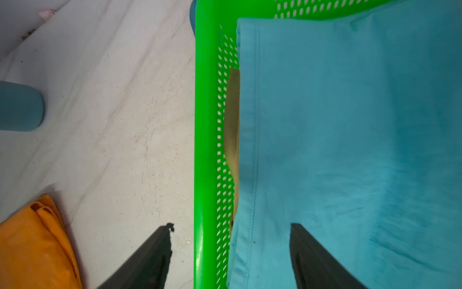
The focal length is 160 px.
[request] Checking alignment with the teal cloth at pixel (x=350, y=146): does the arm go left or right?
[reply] Right
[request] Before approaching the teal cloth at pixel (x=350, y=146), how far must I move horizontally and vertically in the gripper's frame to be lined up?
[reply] 0.099 m to the right, 0.027 m up
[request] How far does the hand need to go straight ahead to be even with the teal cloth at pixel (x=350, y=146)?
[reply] 0.055 m
